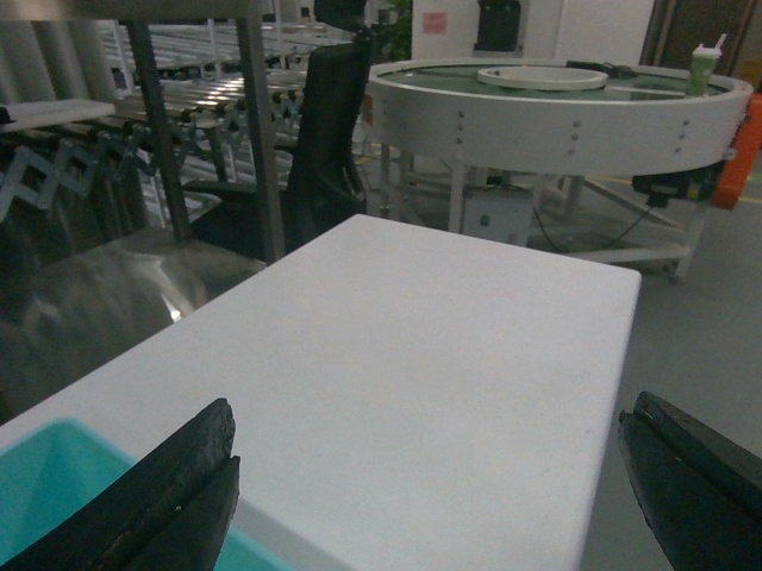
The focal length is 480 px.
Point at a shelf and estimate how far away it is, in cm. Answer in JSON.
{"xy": [260, 132], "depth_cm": 106.7}
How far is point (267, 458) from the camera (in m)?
0.409
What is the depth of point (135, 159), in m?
1.499
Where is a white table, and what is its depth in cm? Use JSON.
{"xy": [429, 333], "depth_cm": 57.5}
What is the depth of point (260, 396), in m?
0.476
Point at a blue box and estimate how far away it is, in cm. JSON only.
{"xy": [49, 476], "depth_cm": 30.7}
